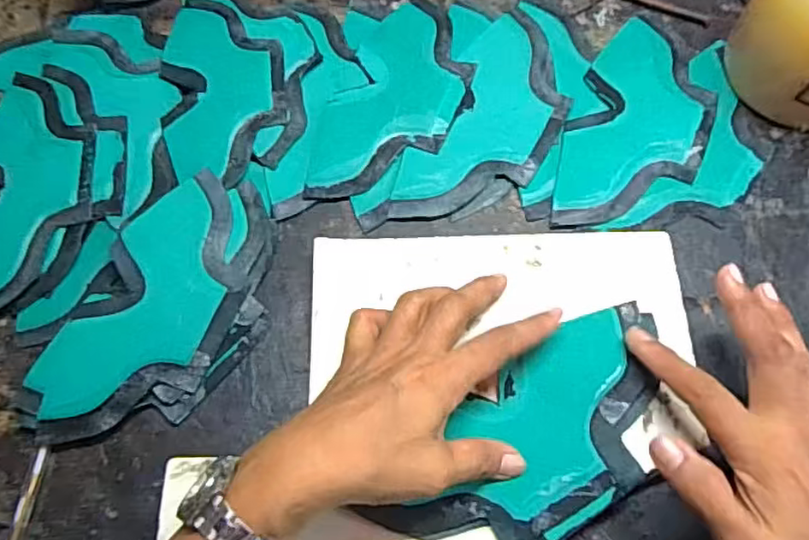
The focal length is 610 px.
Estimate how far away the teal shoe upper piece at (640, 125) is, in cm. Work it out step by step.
Opposite edges: (643, 20), (560, 226)
Real span ≈ 15.6 cm
Span in the image = √((643 − 560)² + (226 − 20)²) = 222 px
Distance from the camera = focal length × real span / span in the image = 610 × 15.6 / 222 = 42.9 cm
